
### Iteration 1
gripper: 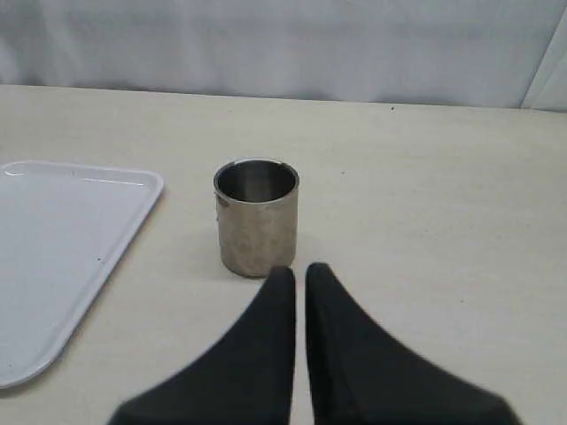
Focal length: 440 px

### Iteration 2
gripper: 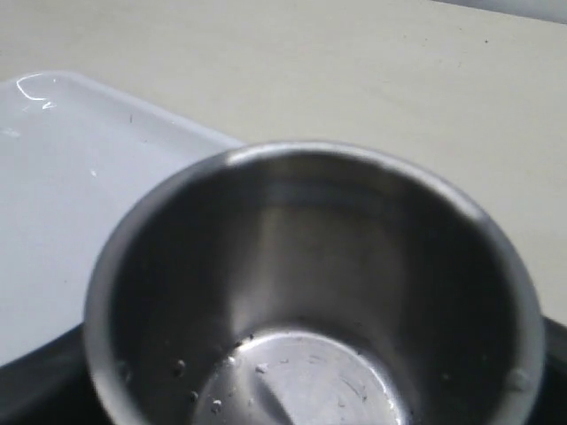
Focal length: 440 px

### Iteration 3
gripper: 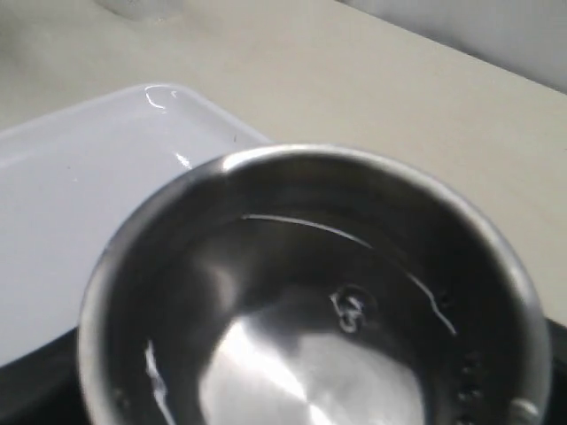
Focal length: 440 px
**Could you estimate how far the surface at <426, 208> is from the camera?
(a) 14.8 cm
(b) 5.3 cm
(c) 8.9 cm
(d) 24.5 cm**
c

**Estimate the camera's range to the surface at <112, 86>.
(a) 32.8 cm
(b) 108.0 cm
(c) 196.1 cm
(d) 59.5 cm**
a

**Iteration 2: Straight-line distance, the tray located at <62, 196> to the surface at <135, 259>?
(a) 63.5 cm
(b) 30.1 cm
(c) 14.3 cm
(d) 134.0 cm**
c

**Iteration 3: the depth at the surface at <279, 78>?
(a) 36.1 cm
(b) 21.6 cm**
a

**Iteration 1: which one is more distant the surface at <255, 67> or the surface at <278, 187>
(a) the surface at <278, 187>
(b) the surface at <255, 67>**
b

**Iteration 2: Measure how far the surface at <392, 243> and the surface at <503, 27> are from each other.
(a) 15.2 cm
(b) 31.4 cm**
b

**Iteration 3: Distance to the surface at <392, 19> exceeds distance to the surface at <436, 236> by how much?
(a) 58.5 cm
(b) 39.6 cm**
b

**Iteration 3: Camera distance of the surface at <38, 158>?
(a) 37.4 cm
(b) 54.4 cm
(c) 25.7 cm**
c

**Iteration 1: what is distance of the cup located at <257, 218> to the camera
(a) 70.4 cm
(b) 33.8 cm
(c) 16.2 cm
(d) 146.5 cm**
b

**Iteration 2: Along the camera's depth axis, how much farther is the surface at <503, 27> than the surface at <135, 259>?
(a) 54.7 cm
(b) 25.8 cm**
b

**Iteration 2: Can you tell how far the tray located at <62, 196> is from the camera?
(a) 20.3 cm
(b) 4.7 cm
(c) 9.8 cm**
a

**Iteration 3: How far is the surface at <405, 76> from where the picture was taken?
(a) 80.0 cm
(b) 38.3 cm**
b

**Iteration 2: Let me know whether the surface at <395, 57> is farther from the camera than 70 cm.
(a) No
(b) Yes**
a

